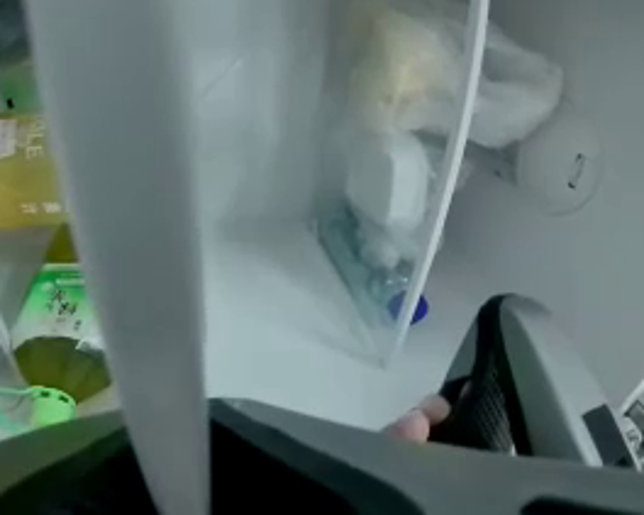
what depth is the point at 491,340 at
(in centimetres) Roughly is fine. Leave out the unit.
16
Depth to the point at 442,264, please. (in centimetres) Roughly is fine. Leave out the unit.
59
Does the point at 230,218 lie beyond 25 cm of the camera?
Yes.
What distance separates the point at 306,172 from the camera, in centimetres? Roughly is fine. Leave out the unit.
56
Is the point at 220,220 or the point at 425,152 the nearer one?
point at 425,152
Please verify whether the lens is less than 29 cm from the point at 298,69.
No.
